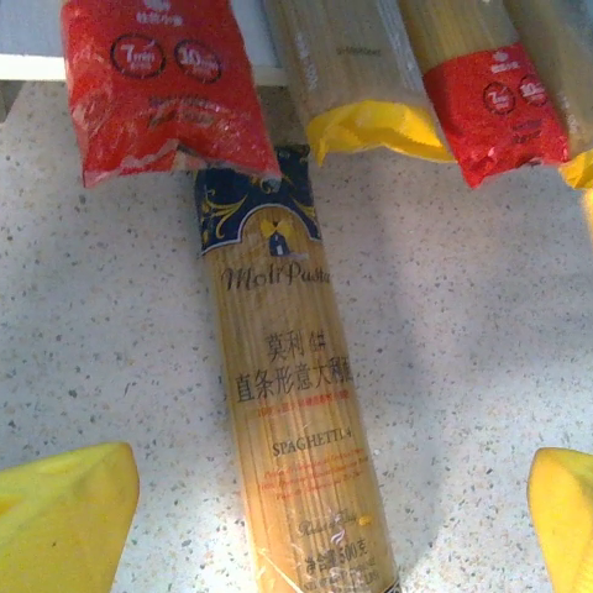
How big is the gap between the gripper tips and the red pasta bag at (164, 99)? 0.163 m
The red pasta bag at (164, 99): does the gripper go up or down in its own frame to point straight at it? up
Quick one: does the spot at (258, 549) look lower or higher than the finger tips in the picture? lower
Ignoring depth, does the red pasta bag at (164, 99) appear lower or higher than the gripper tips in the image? higher
